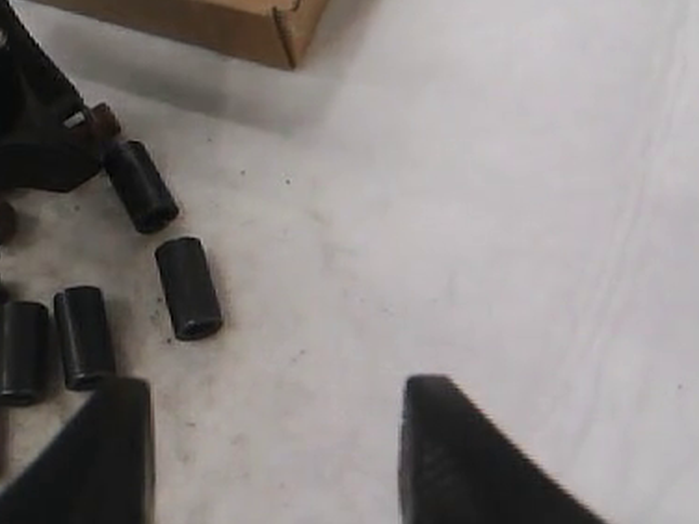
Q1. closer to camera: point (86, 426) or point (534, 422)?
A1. point (86, 426)

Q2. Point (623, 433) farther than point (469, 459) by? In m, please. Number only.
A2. 0.203

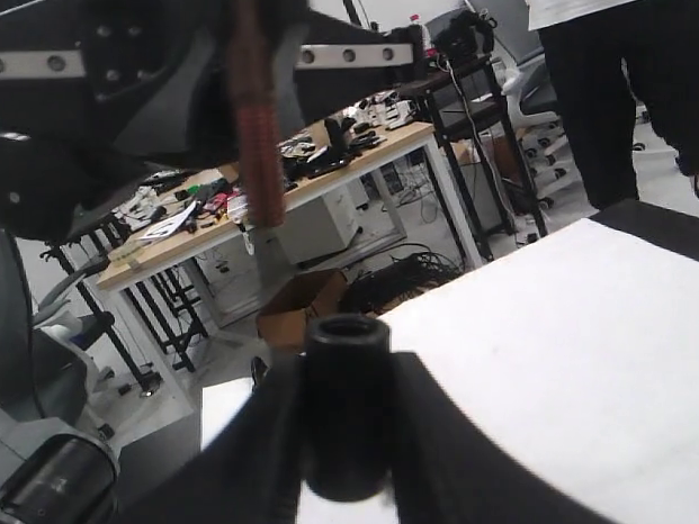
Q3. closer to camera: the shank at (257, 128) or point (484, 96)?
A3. shank at (257, 128)

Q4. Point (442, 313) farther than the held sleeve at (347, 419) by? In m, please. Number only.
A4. 0.629

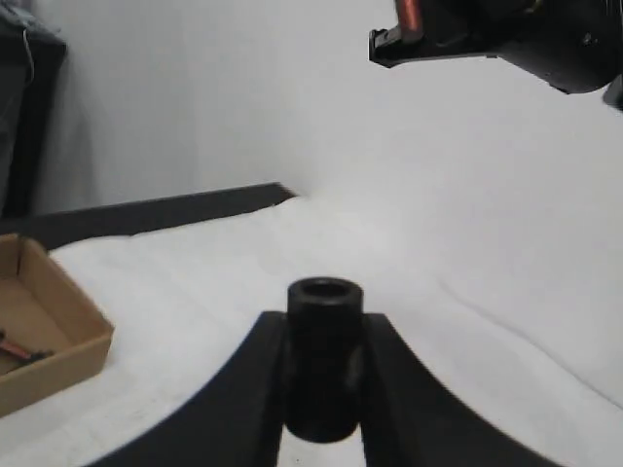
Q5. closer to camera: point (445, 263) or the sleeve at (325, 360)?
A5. sleeve at (325, 360)

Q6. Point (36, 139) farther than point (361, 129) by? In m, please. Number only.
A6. 0.527

